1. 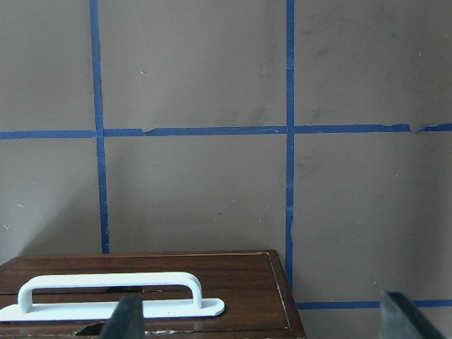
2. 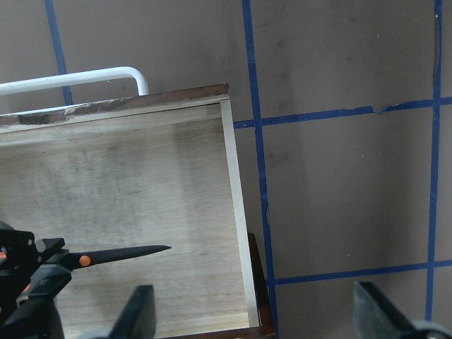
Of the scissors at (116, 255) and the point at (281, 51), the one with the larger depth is the point at (281, 51).
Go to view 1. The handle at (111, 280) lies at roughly 0.361 m from the camera.
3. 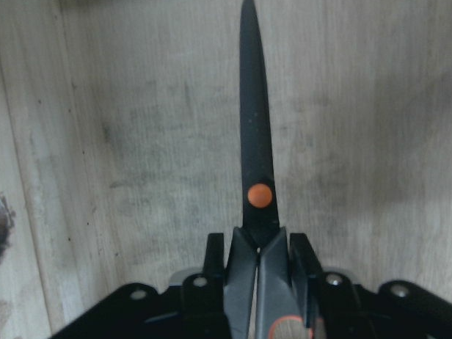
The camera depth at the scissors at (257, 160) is 0.139 m.
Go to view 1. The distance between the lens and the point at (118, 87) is 0.493 m.
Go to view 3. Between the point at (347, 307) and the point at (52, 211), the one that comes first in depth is the point at (347, 307).
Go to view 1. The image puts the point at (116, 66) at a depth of 0.489 m.
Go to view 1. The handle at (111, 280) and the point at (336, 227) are 0.297 m apart.
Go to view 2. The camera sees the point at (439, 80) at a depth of 0.427 m.
